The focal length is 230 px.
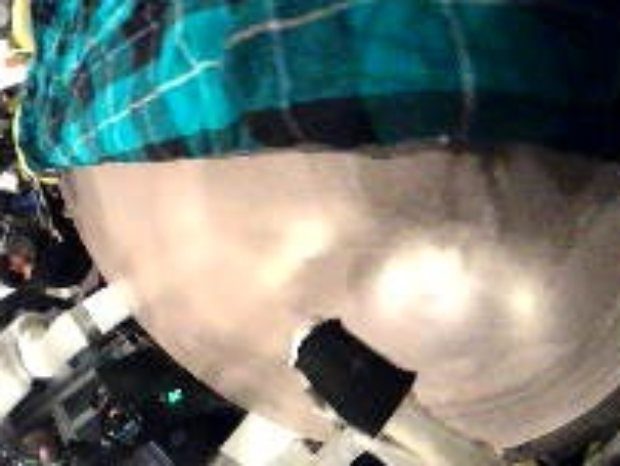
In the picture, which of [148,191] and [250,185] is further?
[148,191]

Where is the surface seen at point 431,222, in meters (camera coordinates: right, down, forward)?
(0.044, -0.004, 0.081)

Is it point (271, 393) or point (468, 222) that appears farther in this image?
point (271, 393)

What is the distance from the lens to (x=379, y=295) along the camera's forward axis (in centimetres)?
10.3

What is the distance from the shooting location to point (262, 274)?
129 mm

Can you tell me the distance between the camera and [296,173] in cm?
9.5

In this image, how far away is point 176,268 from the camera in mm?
173

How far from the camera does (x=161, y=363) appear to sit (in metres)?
0.452

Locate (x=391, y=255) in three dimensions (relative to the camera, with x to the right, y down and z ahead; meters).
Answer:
(0.033, 0.009, 0.093)

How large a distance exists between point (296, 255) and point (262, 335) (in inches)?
3.21

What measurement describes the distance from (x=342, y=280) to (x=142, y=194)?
163mm

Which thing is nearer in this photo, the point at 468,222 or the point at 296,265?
the point at 468,222

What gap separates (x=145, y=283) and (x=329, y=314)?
233 mm

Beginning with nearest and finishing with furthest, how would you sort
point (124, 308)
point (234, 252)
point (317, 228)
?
point (317, 228), point (234, 252), point (124, 308)

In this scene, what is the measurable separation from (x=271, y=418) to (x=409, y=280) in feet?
0.857

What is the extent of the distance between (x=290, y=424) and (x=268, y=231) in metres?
0.239

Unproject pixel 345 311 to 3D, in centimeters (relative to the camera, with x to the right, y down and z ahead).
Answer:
(1.9, 3.9, 11.4)

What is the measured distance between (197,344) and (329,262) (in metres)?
0.216

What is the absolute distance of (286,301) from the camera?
0.130 metres

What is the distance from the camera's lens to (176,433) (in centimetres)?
32.1

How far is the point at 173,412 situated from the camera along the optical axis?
348 millimetres

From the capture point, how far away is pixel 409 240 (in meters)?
0.087

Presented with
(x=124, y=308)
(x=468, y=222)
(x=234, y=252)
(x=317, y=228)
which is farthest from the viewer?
(x=124, y=308)
